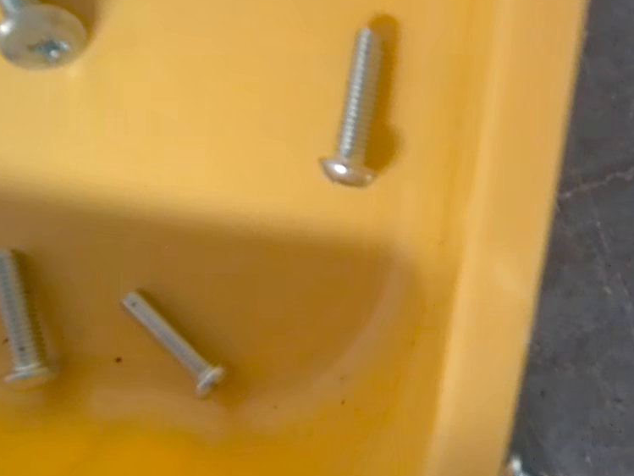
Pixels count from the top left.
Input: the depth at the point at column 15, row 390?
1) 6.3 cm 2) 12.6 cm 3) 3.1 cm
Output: 2) 12.6 cm
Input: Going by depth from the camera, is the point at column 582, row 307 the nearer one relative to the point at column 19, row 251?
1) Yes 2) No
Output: 1) Yes
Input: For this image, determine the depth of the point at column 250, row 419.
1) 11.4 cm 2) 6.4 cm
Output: 1) 11.4 cm
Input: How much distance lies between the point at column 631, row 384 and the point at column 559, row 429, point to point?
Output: 1.7 cm
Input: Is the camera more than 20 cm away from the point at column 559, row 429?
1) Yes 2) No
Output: 2) No
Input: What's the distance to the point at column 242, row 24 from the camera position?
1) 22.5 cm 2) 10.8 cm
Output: 2) 10.8 cm
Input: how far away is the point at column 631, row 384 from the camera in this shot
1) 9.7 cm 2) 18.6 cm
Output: 1) 9.7 cm
